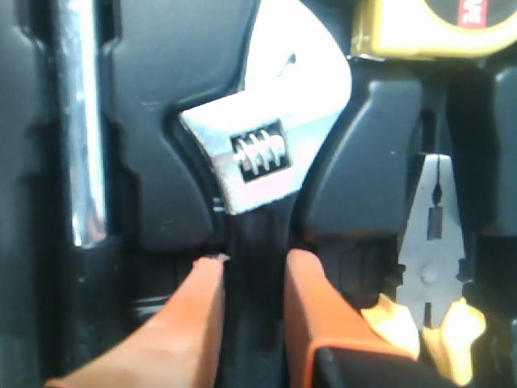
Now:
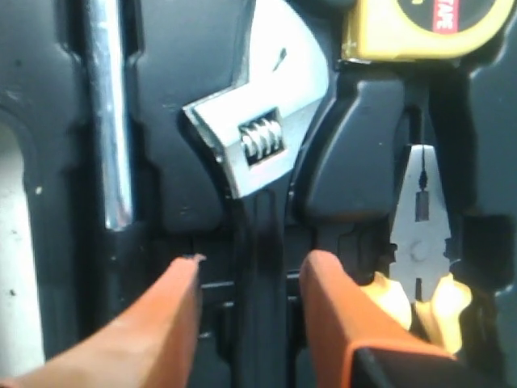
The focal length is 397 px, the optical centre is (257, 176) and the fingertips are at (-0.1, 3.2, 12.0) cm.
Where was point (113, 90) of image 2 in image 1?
[84, 84]
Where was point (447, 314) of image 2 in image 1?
[457, 343]
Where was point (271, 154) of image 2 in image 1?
[272, 171]
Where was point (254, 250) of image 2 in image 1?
[247, 271]
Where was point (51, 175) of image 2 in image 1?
[7, 183]
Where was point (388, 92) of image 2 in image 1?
[403, 94]
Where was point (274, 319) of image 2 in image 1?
[269, 349]
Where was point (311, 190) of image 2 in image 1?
[312, 203]
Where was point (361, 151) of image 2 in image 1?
[371, 161]
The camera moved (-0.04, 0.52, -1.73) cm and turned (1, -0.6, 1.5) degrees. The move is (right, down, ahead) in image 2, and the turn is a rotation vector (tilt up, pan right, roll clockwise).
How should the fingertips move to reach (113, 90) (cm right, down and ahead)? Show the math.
Match in image 1: (84, 84)
Lens distortion: small
Without the rotation = (84, 84) rotated by (-1, 0.6, -1.5) degrees = (87, 96)
Parallax in x = 87 − 113 = -26 px
Pixels from centre = 87 − 257 = -170 px
Depth = (focal length × move right − pixels from centre × move ahead) ÷ parallax = (397 × (-0.04) − (-170) × (-1.73)) ÷ (-26) = (-15.88 − 294.1) ÷ (-26) = -309.98 ÷ (-26) = 11.9 cm
Right of the camera = (x − centre x) × depth ÷ focal length = (113 − 257) × 11.9 ÷ 397 = -4.3 cm
Down from the camera = (y − centre y) × depth ÷ focal length = (90 − 176) × 11.9 ÷ 397 = -2.6 cm
Offset = (right, down, depth) − fingertips = (-4.3, -2.6, 11.9) − (-0.1, 3.2, 12.0) = (-4.2, -5.8, -0.1) cm
Between the fingers? no
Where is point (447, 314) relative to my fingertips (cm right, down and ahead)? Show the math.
Match in image 1: (457, 343)
Lens distortion: small
Without the rotation = (457, 343) rotated by (-1, 0.6, -1.5) degrees = (468, 347)
Parallax in y = 347 − 314 = 33 px
Pixels from centre = 347 − 176 = 171 px
Depth = (focal length × move down − pixels from centre × move ahead) ÷ parallax = (397 × 0.52 − 171 × (-1.73)) ÷ 33 = (206.44 − (-295.83)) ÷ 33 = 502.27 ÷ 33 = 15.2 cm
Right of the camera = (x − centre x) × depth ÷ focal length = (447 − 257) × 15.2 ÷ 397 = 7.3 cm
Down from the camera = (y − centre y) × depth ÷ focal length = (314 − 176) × 15.2 ÷ 397 = 5.3 cm
Offset = (right, down, depth) − fingertips = (7.3, 5.3, 15.2) − (-0.1, 3.2, 12.0) = (7.4, 2.1, 3.2) cm
Between the fingers? no
